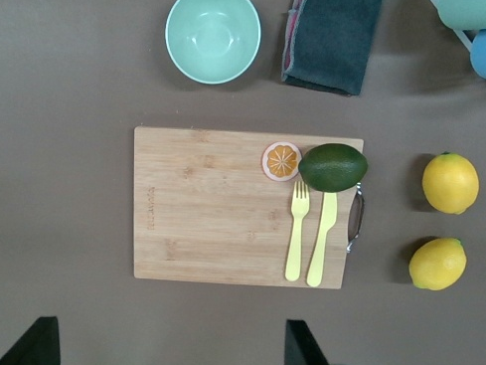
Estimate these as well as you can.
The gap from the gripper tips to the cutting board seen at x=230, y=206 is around 0.42 meters.
